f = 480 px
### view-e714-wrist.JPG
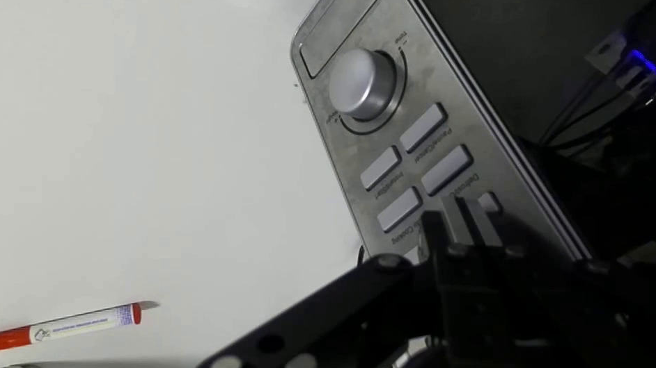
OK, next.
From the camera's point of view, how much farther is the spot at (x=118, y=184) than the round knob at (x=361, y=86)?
5.9 inches
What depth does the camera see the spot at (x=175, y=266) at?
19.0 inches
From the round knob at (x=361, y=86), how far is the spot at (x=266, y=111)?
5.8 inches
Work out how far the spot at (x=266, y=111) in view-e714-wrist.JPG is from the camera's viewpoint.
13.4 inches
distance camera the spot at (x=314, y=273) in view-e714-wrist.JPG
24.0 inches
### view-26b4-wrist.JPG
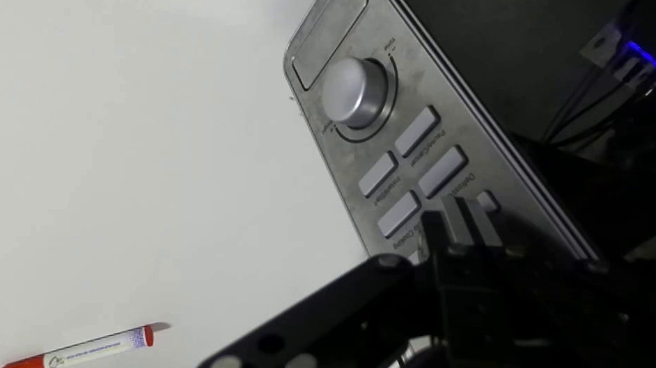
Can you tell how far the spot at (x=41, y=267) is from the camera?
15.1 inches
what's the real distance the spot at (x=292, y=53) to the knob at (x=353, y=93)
3.0 inches
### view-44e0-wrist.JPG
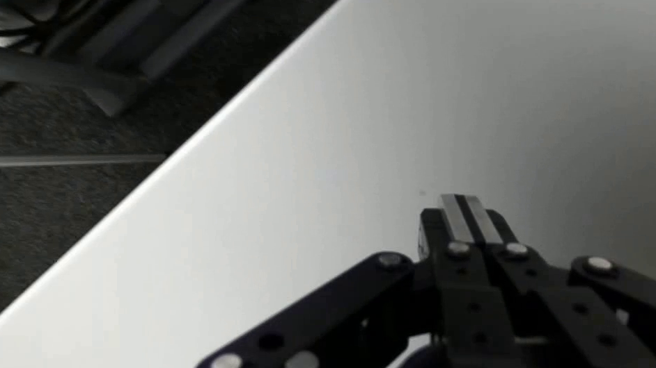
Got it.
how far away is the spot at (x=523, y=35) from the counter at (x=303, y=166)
5.9 inches
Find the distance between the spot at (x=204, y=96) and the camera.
42.0 inches
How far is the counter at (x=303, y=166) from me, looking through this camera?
10.8 inches
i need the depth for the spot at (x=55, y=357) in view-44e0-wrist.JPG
10.7 inches
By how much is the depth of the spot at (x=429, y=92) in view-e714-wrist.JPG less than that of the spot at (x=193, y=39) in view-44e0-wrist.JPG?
32.4 inches
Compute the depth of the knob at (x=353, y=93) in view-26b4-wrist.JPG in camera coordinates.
8.2 inches
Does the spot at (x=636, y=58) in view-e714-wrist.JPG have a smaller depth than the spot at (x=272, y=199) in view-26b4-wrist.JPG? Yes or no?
no
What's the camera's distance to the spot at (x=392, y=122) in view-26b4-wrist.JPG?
8.0 inches
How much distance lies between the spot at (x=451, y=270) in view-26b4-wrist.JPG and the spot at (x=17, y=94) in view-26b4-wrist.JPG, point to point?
9.9 inches
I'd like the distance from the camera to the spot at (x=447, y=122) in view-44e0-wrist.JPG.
10.7 inches
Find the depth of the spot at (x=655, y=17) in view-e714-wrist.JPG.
25.3 inches
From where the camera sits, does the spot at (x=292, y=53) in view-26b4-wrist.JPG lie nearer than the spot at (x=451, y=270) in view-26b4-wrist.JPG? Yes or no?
no
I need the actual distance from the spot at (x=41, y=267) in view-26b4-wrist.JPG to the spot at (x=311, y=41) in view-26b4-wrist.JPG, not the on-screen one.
11.3 inches
